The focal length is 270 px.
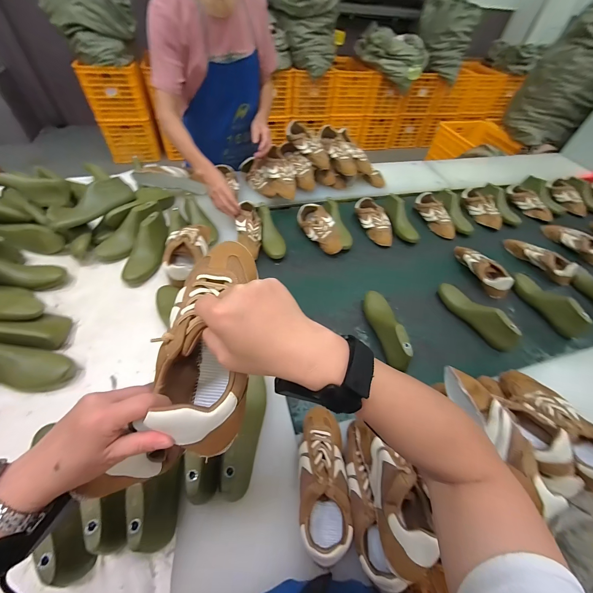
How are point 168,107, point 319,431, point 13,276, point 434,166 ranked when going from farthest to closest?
point 434,166 > point 168,107 > point 13,276 > point 319,431

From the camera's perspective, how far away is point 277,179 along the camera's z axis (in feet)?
3.405

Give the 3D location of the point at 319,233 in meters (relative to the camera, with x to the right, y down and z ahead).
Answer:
(0.081, -0.227, 0.979)

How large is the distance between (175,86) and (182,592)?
122.3 cm

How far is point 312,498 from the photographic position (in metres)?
0.447

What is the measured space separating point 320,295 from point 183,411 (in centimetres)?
73.0

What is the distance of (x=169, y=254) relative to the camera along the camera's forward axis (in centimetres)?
73.7

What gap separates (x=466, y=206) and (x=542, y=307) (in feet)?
1.841

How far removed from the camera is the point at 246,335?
0.208m

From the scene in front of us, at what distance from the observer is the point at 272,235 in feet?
3.107

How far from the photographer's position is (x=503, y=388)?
0.618 m

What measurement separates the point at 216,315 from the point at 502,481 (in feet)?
0.876

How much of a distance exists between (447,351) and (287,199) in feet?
2.507

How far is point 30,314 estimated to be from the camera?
23.91 inches

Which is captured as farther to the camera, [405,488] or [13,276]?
[13,276]

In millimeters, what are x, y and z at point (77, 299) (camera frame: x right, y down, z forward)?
(-583, 7, 726)

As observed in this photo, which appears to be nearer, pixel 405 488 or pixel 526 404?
pixel 405 488

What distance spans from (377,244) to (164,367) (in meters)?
0.941

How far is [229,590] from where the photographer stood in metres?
0.438

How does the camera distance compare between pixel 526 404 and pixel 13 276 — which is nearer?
pixel 526 404

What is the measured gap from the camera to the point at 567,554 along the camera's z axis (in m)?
0.624

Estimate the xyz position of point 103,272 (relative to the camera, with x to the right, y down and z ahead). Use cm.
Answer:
(-55.0, -6.9, 77.7)

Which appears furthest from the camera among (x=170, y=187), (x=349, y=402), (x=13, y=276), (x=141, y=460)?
(x=170, y=187)
